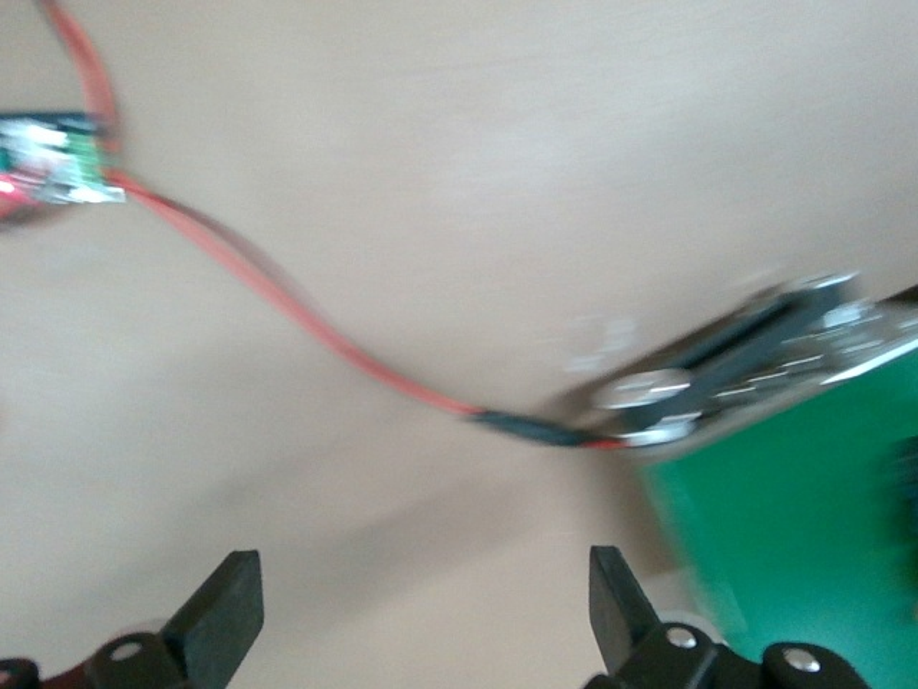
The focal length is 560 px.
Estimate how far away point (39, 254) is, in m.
0.242
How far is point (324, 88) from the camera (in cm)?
24.0
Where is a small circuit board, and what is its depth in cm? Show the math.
Pixel: (55, 161)
Opposite edges: (59, 112), (62, 202)
Apparent span = √((62 - 59)² + (202 - 112)²) = 90 px
Physical span ≈ 3.6 cm
Distance = focal length · physical span / apparent span = 560 · 3.6 / 90 = 22.4 cm
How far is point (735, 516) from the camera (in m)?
0.220
